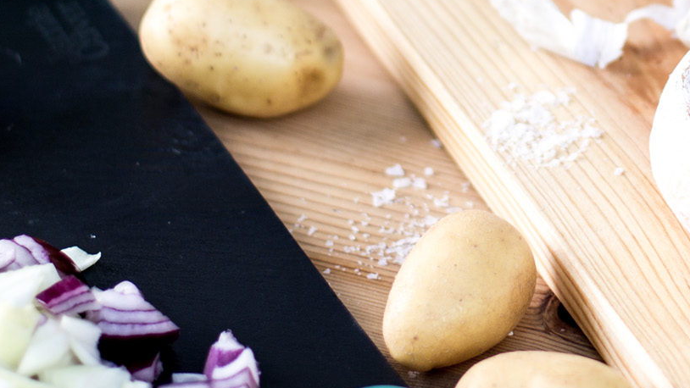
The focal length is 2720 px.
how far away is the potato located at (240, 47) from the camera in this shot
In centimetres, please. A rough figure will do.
84 centimetres
